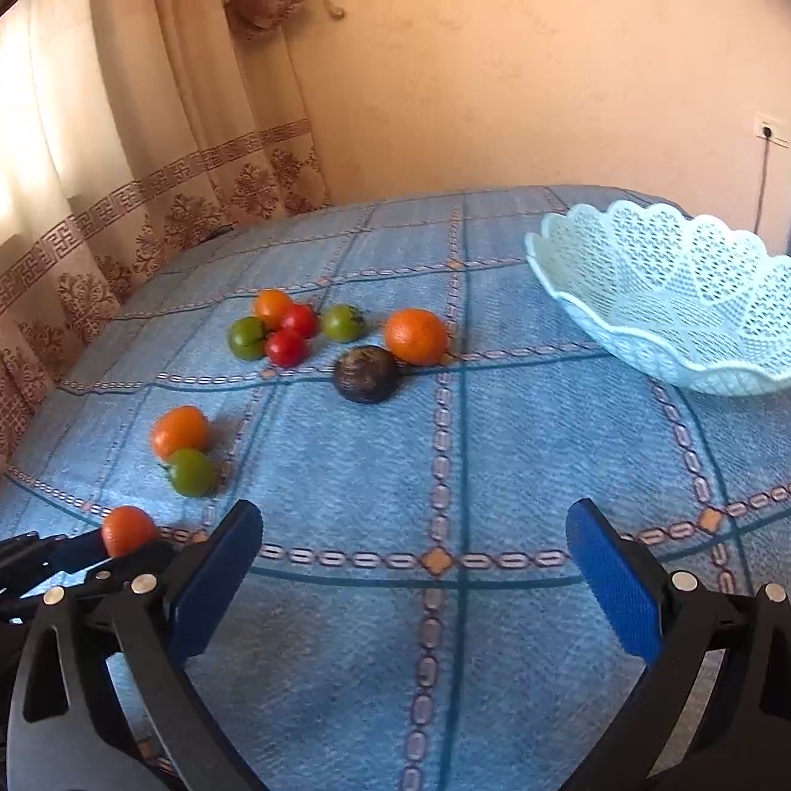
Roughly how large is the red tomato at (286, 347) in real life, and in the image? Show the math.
Physical size ~ 2.7 cm
Opposite edges: (286, 329), (286, 367)
Size in pixels = 367 - 329 = 38 px
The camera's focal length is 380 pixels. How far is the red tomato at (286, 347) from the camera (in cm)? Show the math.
Depth = focal length * physical size / size in pixels = 380 * 2.7 / 38 = 27.0 cm
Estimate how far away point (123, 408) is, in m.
0.261
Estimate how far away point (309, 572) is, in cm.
15.3
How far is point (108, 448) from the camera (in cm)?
22.7
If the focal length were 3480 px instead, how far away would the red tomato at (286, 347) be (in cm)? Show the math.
Depth = focal length * physical size / size in pixels = 3480 * 2.7 / 38 = 247.3 cm
